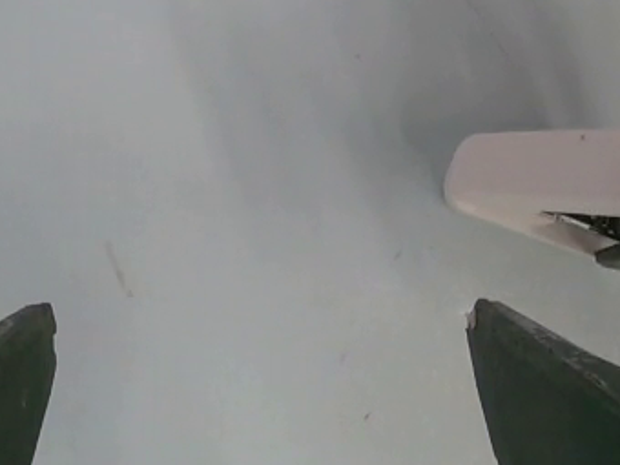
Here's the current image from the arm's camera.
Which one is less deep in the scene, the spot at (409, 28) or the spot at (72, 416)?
the spot at (72, 416)
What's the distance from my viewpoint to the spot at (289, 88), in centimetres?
32.0cm
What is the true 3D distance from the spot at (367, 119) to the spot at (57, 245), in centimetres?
14.8cm
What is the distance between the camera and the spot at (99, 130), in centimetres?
30.1cm
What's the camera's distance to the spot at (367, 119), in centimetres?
32.6cm
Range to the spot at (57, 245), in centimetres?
29.4cm
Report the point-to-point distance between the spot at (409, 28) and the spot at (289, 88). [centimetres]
6.5cm
